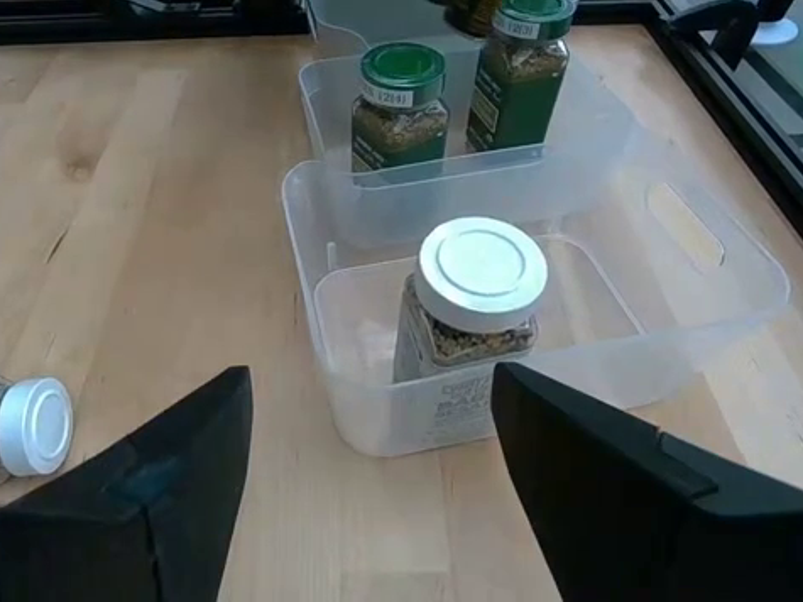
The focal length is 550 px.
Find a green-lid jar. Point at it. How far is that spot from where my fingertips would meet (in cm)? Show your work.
Where the fingertips would meet: at (382, 392), depth ≈ 10.9 cm
Green-lid jar: at (399, 110), depth ≈ 29.3 cm
Forward = object depth − fingertip depth = 29.3 − 10.9 = 18.4 cm
Right of the fingertips ≈ 2.7 cm
Down from the fingertips ≈ -11.9 cm
Total distance = √(forward² + right² + down²) = √(18.4² + 2.7² + (-11.9)²) = 22.1 cm
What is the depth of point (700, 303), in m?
0.313
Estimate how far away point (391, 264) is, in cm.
34.5
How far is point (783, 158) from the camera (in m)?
0.372
